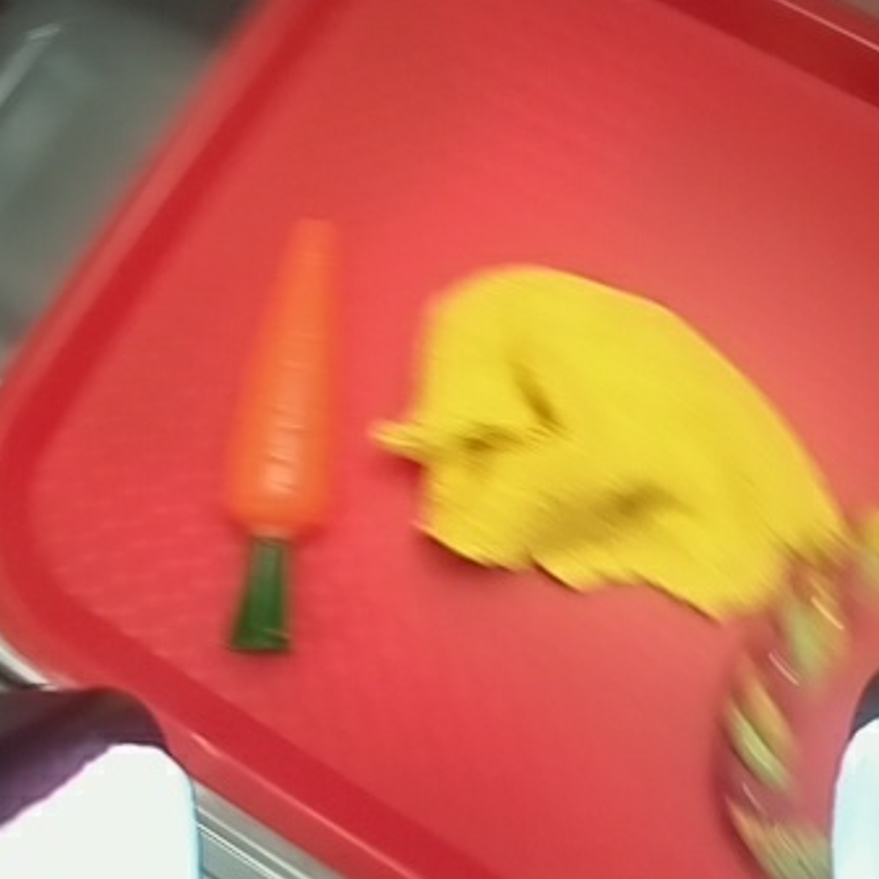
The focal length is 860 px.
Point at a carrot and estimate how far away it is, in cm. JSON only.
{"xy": [280, 431], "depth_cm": 24.0}
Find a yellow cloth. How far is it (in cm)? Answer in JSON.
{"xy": [593, 447], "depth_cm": 23.5}
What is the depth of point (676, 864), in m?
0.224
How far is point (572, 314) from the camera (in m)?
0.250
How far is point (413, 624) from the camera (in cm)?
23.8
